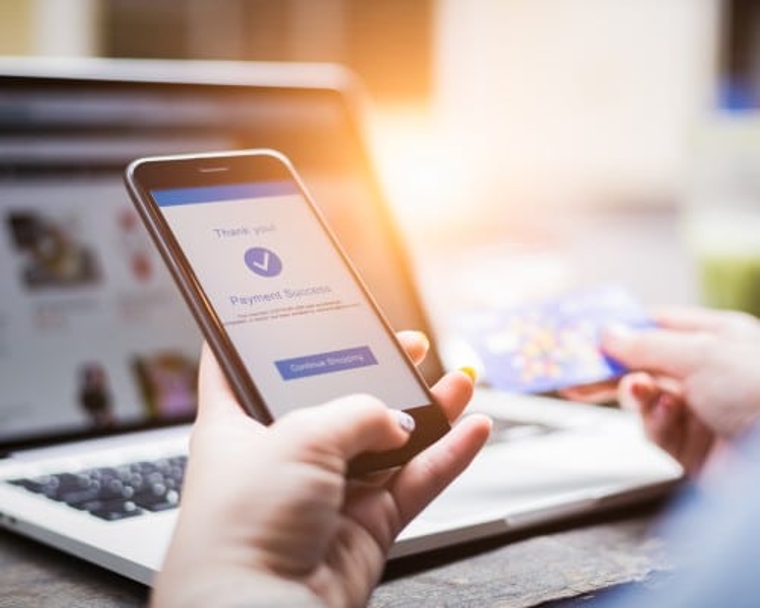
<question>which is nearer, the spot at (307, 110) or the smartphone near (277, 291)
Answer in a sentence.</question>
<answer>Pretty sure it's the smartphone near (277, 291).</answer>
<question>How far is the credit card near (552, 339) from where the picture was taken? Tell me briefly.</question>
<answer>Around 0.854 m.</answer>
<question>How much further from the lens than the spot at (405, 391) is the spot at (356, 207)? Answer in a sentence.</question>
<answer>My estimate is 0.298 m.</answer>
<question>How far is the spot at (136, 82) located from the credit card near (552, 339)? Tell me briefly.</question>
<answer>Somewhere around 0.260 m.</answer>
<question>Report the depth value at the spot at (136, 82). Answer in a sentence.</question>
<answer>The depth is 0.921 m.</answer>
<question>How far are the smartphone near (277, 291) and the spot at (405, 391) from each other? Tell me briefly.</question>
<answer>~0.062 m</answer>
